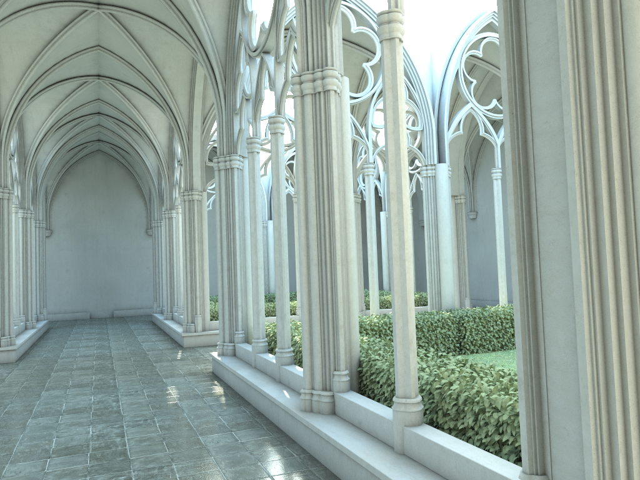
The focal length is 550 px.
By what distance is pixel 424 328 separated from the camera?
1063 cm

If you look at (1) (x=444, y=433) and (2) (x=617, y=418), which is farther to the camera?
(1) (x=444, y=433)

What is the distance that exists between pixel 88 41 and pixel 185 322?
7.47 m

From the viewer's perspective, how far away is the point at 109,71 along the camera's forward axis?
1572 cm

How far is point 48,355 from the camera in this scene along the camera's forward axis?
1372 cm

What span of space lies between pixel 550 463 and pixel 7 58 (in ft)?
45.3

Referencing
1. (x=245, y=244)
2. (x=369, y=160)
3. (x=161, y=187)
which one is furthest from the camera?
(x=161, y=187)

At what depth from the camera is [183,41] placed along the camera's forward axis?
1106 centimetres

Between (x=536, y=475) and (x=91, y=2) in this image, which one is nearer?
(x=536, y=475)

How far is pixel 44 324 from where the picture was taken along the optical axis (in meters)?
19.1

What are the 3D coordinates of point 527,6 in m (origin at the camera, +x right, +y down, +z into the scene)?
(1.09, -1.22, 2.91)

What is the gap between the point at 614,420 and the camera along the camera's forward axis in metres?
2.44

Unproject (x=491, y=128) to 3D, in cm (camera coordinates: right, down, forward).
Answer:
(397, -258, 1281)

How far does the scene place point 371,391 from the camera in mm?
5922

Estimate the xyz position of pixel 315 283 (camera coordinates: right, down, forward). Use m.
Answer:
(-0.05, 0.47, 6.02)

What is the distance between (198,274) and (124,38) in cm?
601

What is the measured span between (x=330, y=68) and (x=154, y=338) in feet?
41.4

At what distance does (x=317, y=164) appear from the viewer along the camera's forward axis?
6081mm

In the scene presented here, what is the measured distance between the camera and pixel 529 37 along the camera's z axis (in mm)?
2893

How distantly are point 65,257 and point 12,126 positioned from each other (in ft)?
42.5

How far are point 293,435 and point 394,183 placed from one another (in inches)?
126

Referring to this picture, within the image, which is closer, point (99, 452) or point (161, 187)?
point (99, 452)

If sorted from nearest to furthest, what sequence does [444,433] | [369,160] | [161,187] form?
[444,433] < [369,160] < [161,187]
